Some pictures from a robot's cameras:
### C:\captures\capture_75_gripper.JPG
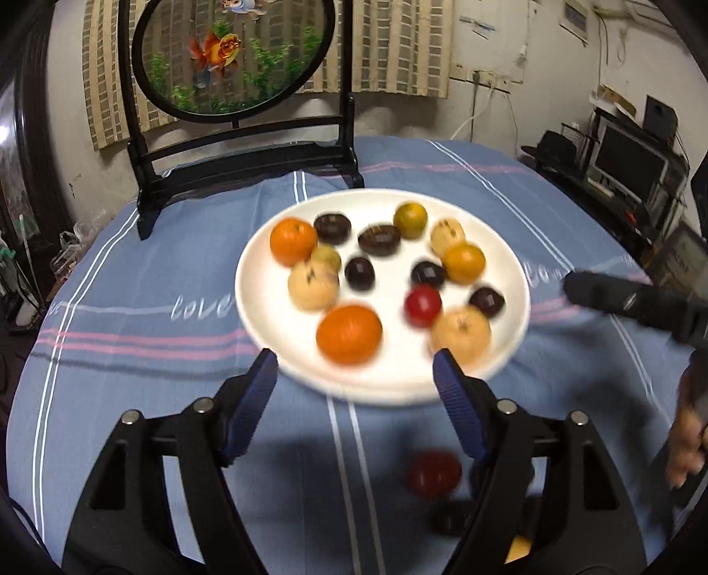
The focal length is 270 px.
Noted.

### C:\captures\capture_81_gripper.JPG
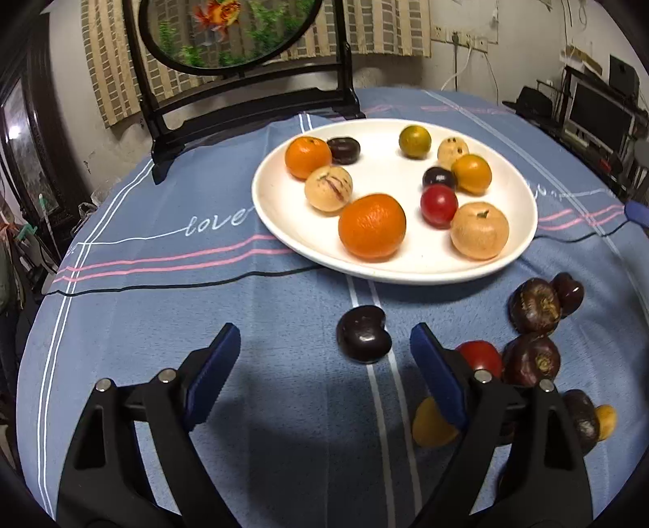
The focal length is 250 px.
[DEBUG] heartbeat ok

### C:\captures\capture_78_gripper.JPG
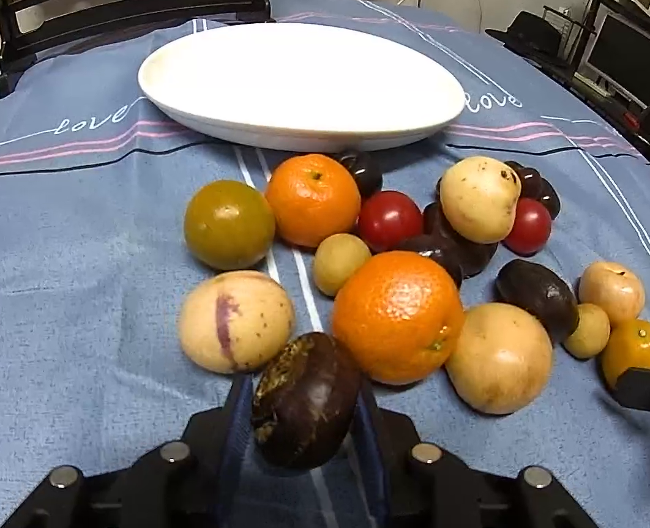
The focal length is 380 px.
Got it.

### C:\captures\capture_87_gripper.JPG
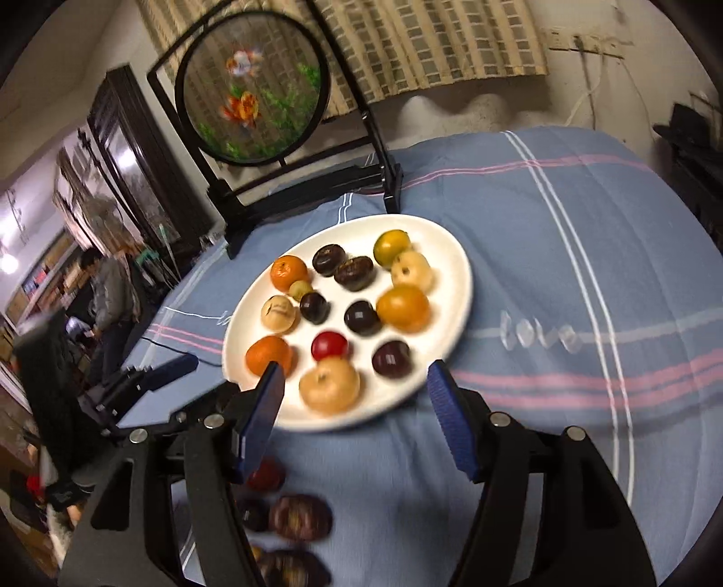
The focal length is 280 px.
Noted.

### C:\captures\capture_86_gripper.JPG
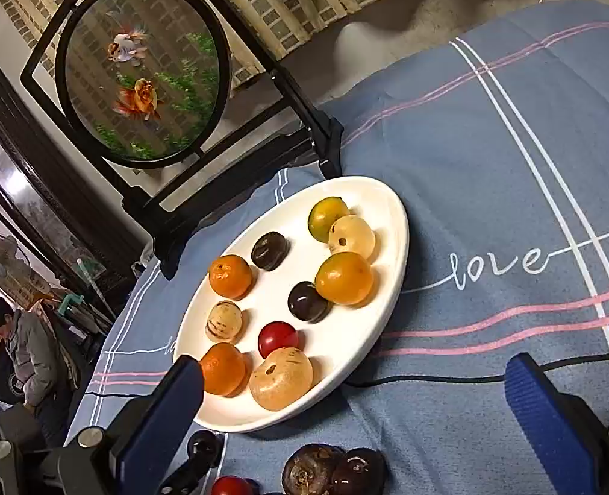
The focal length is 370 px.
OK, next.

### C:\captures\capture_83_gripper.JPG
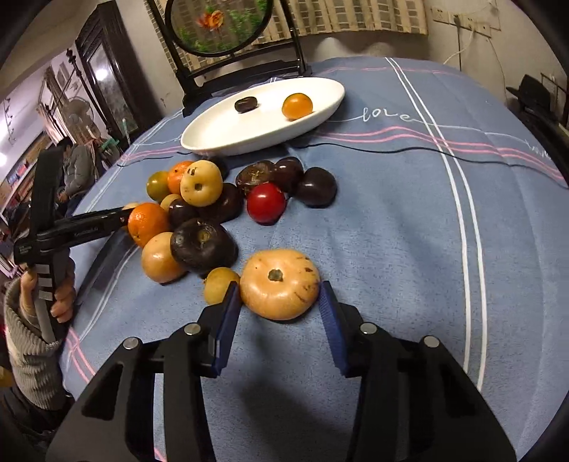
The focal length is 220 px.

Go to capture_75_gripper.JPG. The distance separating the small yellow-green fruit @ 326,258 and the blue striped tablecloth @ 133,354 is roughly 20 cm.
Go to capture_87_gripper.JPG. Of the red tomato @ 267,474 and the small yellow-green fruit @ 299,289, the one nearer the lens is the red tomato.
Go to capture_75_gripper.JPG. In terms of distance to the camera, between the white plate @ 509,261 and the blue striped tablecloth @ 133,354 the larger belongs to the white plate.
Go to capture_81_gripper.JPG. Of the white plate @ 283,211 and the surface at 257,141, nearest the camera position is the white plate @ 283,211.
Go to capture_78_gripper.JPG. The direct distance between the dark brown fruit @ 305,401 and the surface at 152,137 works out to 20 cm.
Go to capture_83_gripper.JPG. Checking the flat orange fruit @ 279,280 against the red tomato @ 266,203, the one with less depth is the flat orange fruit.
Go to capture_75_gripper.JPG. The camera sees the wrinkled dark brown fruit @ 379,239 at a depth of 26 cm.
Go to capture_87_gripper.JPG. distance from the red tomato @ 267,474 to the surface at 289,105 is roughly 47 cm
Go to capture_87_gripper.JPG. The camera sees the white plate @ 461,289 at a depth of 20 cm.
